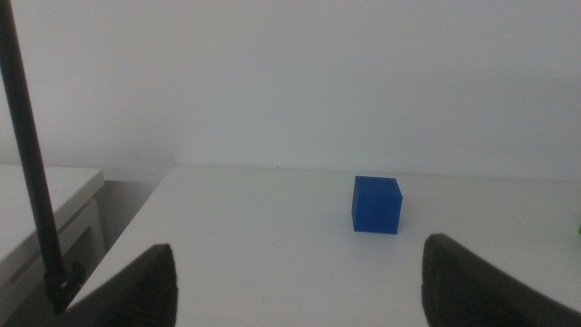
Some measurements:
If the blue cube at (378, 198) is towed to the left on screen, is it being pulled toward the dark rod at (11, 59)?
Answer:
yes
To list the blue cube at (378, 198) ahead of the dark rod at (11, 59) when naming things across the image from one edge to the other, which edge, left or right, do you begin at?
Answer:
right
